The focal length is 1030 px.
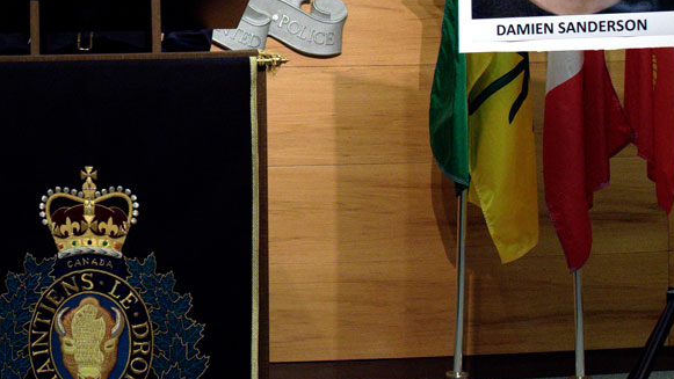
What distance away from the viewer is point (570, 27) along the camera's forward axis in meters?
1.95

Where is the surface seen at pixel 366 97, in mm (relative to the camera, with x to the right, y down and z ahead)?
(92, -305, 3462)

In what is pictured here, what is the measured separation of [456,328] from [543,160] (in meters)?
0.57

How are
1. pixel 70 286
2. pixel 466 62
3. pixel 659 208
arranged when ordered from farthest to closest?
1. pixel 659 208
2. pixel 466 62
3. pixel 70 286

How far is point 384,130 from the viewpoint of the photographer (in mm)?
3482

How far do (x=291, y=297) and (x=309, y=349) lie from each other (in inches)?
7.2

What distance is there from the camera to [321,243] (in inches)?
137

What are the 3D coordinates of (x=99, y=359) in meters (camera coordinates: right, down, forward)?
(-0.39, 0.28, 1.67)

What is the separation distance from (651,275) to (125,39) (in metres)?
2.15

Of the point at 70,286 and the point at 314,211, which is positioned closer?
the point at 70,286

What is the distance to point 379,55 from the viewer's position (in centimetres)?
346

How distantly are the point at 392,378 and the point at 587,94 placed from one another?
3.66 feet

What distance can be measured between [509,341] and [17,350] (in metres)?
2.26

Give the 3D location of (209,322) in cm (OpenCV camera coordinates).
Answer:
(-21, 22, 171)

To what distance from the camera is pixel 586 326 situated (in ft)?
12.1

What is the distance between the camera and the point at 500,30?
6.43 feet

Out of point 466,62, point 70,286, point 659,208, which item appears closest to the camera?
point 70,286

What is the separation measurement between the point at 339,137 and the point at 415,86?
1.01 feet

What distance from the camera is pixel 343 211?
348 centimetres

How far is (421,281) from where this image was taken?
356cm

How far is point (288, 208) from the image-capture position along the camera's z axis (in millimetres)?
3437

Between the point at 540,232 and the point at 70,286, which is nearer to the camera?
the point at 70,286

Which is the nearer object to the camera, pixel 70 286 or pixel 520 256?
pixel 70 286
